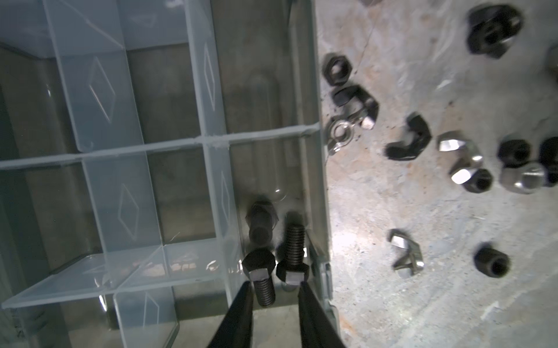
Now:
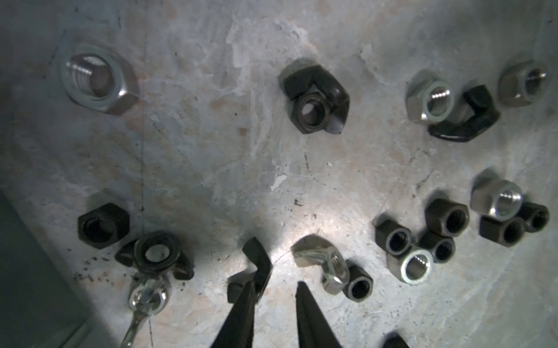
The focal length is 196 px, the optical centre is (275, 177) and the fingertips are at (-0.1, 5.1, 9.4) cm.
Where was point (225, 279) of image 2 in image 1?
[386, 143]
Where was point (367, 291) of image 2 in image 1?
[489, 185]
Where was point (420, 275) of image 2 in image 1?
[533, 186]
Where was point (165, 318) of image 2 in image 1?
[338, 158]
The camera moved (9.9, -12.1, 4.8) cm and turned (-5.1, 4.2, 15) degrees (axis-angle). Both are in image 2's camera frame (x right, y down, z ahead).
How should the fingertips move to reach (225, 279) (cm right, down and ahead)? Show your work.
Same point in image 1: (386, 143)
Lens distortion: small
Without the rotation = (386, 143) rotated by (5.1, -4.2, -15) degrees = (356, 101)
Parallax in y = 101 - 279 = -178 px
Pixels from centre = 101 - 177 = -76 px
Depth = (focal length * move down - pixels from centre * move ahead) / parallax = (196 * (-12.1) - (-76) * 4.8) / (-178) = (-2371.6 - (-364.8)) / (-178) = -2006.8 / (-178) = 11.3 cm
Right of the camera ~ -2.8 cm
Down from the camera ~ 5.4 cm
From the fingertips = (right, down, depth) - fingertips = (-2.8, 5.4, 11.3) - (-0.1, 5.1, 9.4) = (-2.7, 0.3, 1.9) cm
If I closed now, would that point be between the fingertips? maybe
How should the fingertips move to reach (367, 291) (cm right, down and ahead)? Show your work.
Same point in image 1: (489, 185)
Lens distortion: small
Without the rotation = (489, 185) rotated by (5.1, -4.2, -15) degrees = (455, 117)
Parallax in y = 117 - 291 = -174 px
Pixels from centre = 117 - 177 = -60 px
Depth = (focal length * move down - pixels from centre * move ahead) / parallax = (196 * (-12.1) - (-60) * 4.8) / (-174) = (-2371.6 - (-288)) / (-174) = -2083.6 / (-174) = 12.0 cm
Right of the camera ~ 5.7 cm
Down from the camera ~ 6.5 cm
From the fingertips = (right, down, depth) - fingertips = (5.7, 6.5, 12.0) - (-0.1, 5.1, 9.4) = (5.8, 1.4, 2.6) cm
If I closed now, would that point be between the fingertips? no
